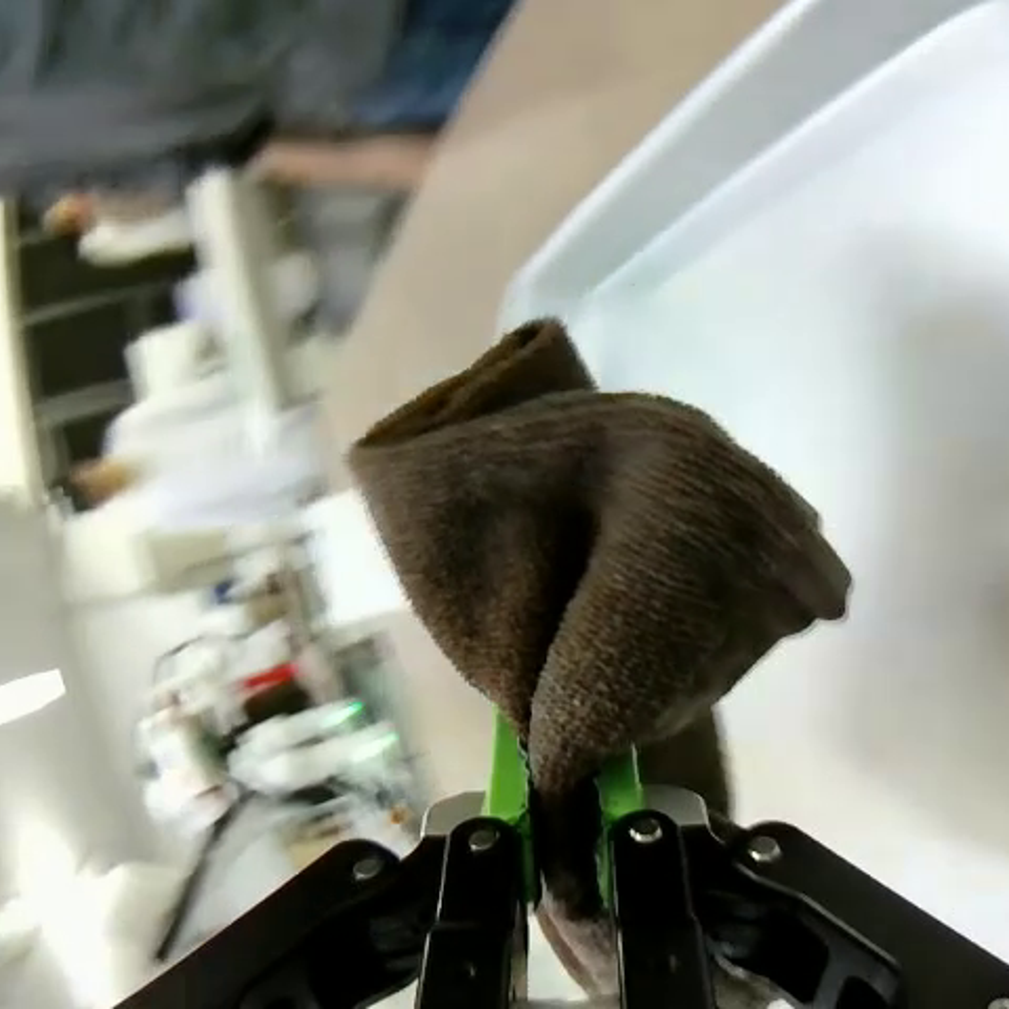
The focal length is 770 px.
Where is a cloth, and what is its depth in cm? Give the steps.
Pixel: (598, 556)
Edges: (484, 691), (829, 546)
Size in the image = sqrt((829 - 484)^2 + (691 - 546)^2) = 374 px
Physical size ≈ 6.1 cm
Distance = focal length * physical size / size in the image = 770 * 6.1 / 374 = 12.6 cm
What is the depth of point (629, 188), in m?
0.243
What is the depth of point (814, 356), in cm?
21.6
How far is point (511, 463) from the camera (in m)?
0.118
